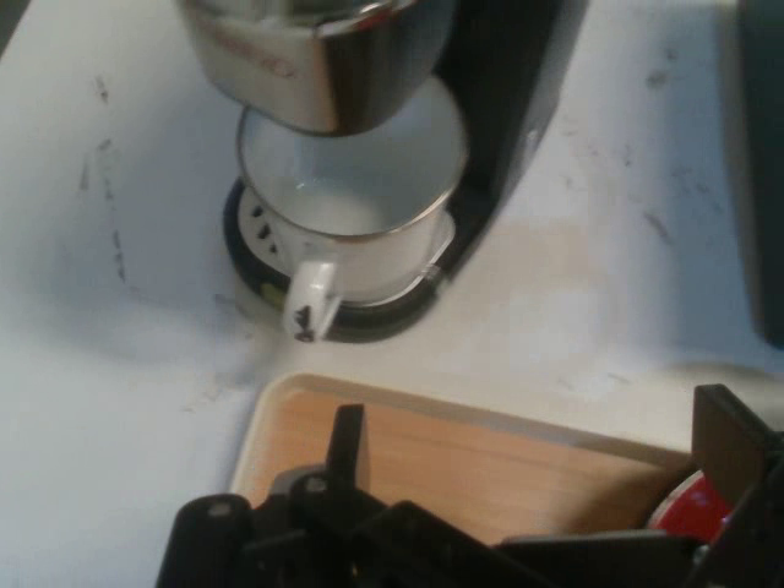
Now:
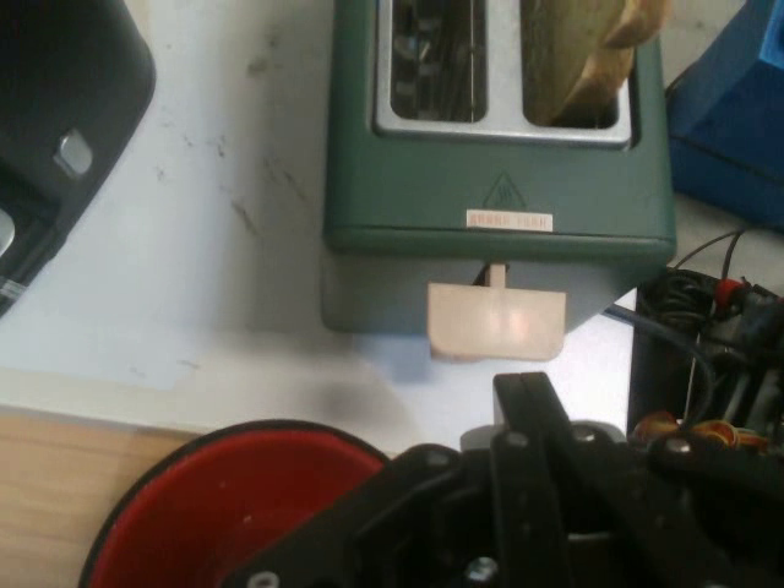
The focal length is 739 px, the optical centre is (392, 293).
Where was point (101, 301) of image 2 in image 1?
[521, 306]
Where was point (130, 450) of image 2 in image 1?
[569, 463]
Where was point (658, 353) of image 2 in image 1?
out of view
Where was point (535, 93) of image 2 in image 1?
out of view
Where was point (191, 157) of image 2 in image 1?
[598, 165]
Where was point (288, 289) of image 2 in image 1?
[713, 304]
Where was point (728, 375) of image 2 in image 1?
out of view
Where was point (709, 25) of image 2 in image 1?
out of view
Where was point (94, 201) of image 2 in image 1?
[506, 206]
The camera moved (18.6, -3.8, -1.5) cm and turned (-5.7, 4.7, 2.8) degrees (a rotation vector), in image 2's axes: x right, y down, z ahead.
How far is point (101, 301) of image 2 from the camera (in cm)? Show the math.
In image 1: (521, 306)
Lens distortion: small
Corrected for the turn = (521, 306) rotated by (5.7, -4.7, -2.8) degrees = (458, 228)
Parallax in x = 458 - 101 = 357 px
Pixels from centre = 458 - 392 = 66 px
Depth = (focal length * move right - pixels from centre * move ahead) / parallax = (739 * 18.6 - 66 * (-1.5)) / 357 = (13745.4 - (-99)) / 357 = 13844.4 / 357 = 38.8 cm
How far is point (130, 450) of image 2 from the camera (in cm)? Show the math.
In image 1: (569, 463)
Lens distortion: small
Corrected for the turn = (569, 463) rotated by (5.7, -4.7, -2.8) degrees = (510, 378)
Parallax in x = 510 - 130 = 380 px
Pixels from centre = 510 - 392 = 118 px
Depth = (focal length * move right - pixels from centre * move ahead) / parallax = (739 * 18.6 - 118 * (-1.5)) / 380 = (13745.4 - (-177)) / 380 = 13922.4 / 380 = 36.6 cm
